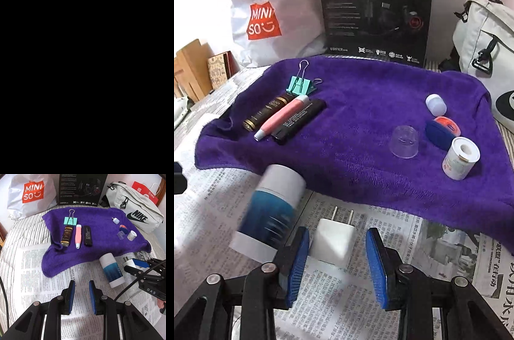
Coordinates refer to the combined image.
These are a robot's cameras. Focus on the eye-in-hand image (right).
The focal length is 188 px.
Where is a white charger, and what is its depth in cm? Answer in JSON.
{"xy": [332, 241], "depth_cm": 11.5}
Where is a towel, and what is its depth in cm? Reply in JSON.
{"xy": [365, 123], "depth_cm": 20.2}
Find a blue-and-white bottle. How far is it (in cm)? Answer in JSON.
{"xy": [270, 212], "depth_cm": 12.2}
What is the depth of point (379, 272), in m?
0.081
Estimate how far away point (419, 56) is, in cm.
27.2
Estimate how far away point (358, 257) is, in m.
0.134
